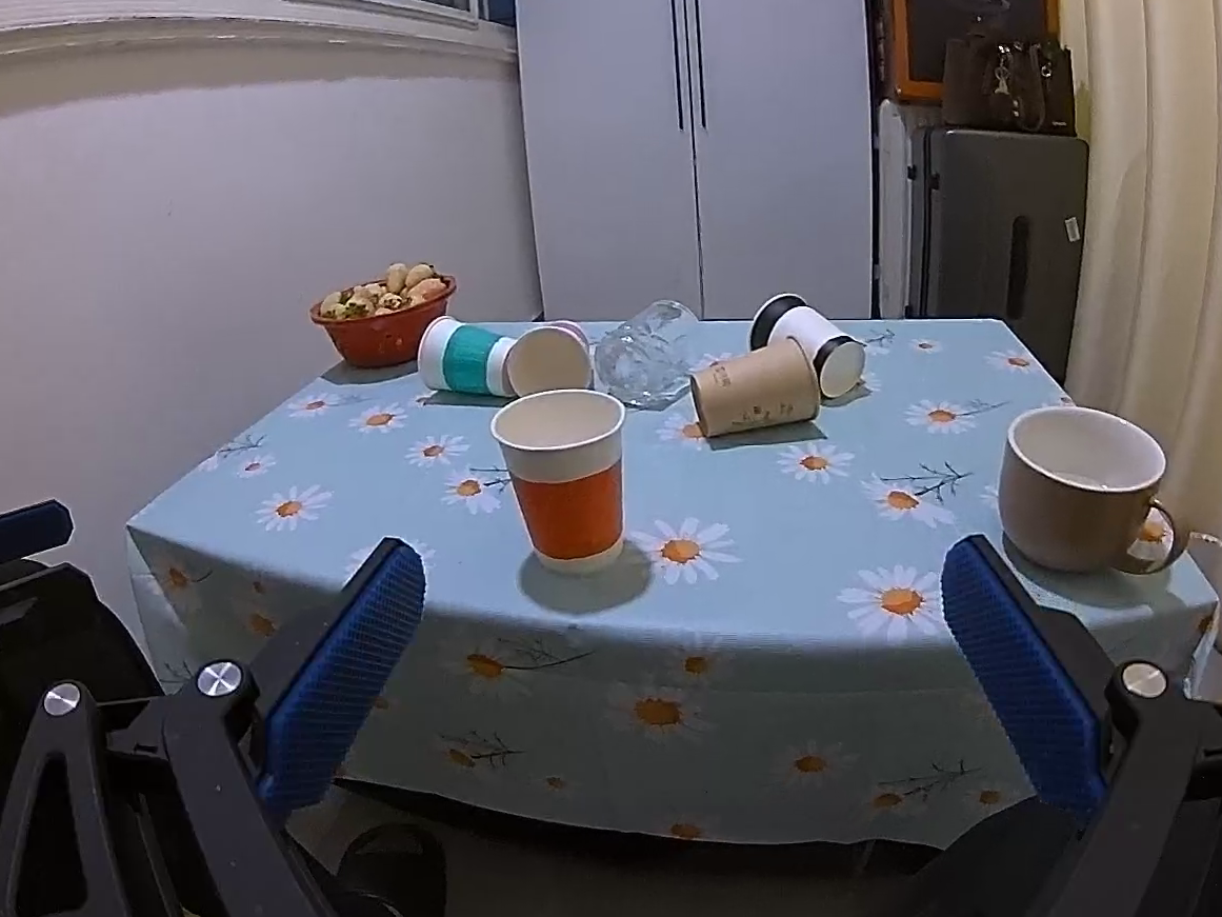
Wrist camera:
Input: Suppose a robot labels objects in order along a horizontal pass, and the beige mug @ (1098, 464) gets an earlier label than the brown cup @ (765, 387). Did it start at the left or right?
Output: Right
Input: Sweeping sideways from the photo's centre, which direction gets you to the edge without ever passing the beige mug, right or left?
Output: Left
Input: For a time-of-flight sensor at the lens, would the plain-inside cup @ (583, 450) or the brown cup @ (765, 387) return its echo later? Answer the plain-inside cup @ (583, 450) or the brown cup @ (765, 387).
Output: The brown cup
